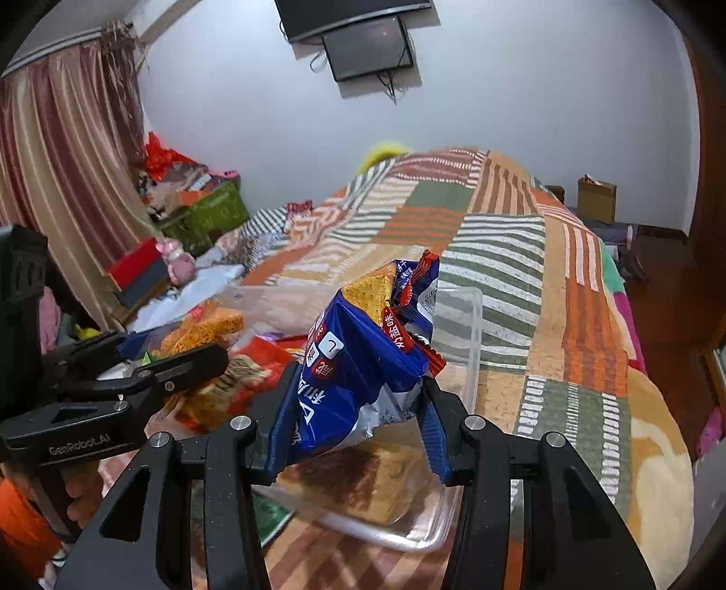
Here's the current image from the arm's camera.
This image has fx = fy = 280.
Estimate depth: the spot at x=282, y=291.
roughly 33.6 centimetres
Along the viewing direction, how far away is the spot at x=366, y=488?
roughly 10.2 centimetres
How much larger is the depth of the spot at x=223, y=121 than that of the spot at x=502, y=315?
roughly 112.5 centimetres
